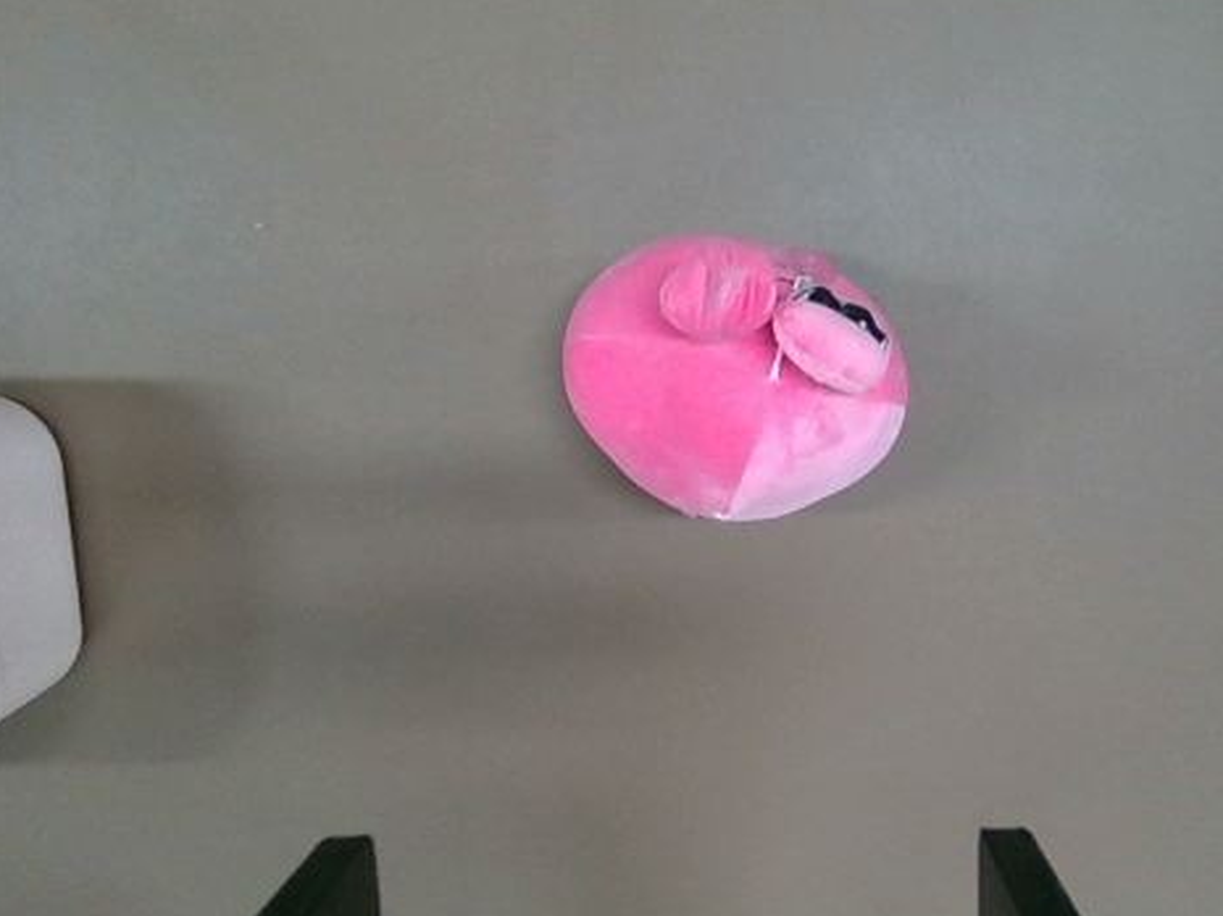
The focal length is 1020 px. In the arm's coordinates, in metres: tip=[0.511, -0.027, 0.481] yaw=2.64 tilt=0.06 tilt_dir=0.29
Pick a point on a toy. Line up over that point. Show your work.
Toy: pixel (737, 380)
Where the gripper would land: (747, 488)
Offset right in the picture ≈ -0.003 m
Offset up in the picture ≈ 0.055 m
Picture right, in the arm's axes = (cos(yaw), sin(yaw)) = (cos(2.64), sin(2.64)) = (-0.877, 0.481)
Picture up, in the arm's axes = (-sin(yaw), cos(yaw)) = (-0.481, -0.877)
Move = offset right × picture right + offset up × picture up = -0.003 × (-0.877, 0.481) + 0.055 × (-0.481, -0.877) = (-0.024, -0.050) m
New position = tip + move = (0.511, -0.027) + (-0.024, -0.050) = (0.487, -0.077) m
Length of the move = √((-0.024)² + (-0.050)²) = 0.055 m
Already lined up (within 0.02 m)? 0.055 ≥ 0.02, so no
